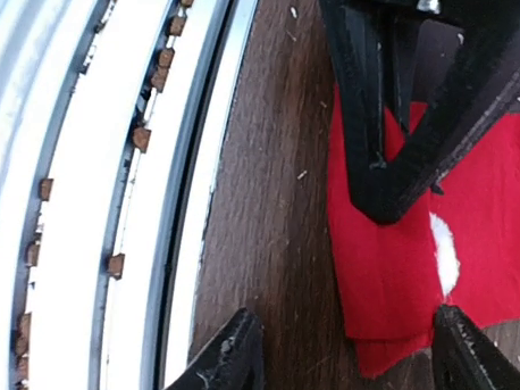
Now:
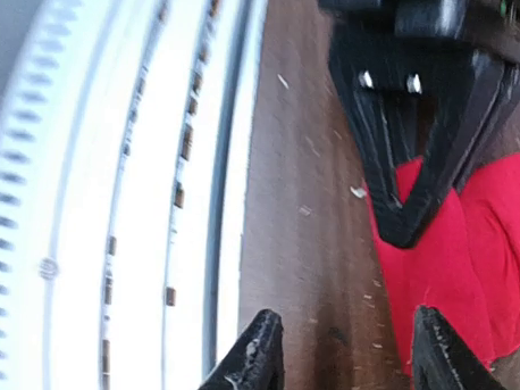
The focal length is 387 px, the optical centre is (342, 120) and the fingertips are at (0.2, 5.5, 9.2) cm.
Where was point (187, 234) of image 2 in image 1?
[144, 187]
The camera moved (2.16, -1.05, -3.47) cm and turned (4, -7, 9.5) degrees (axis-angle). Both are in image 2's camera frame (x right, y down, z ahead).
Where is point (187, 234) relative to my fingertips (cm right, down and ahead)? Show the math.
Match in image 1: (144, 187)
Lens distortion: significant, but it mostly cancels in the depth
Without the rotation = (144, 187) rotated by (-4, 7, -9.5) degrees = (213, 238)
Disparity in x = 213 - 187 = 26 px
Pixels from centre = 213 - 342 = -129 px
Depth = (focal length * move right - pixels from centre * move ahead) / disparity = (387 * 2.16 - (-129) * (-3.47)) / 26 = (835.92 - 447.63) / 26 = 388.29 / 26 = 14.9 cm
Right of the camera ≈ -6.5 cm
Down from the camera ≈ 4.8 cm
Offset = (right, down, depth) - fingertips = (-6.5, 4.8, 14.9) - (0.2, 5.5, 9.2) = (-6.7, -0.7, 5.7) cm
Between the fingers? no
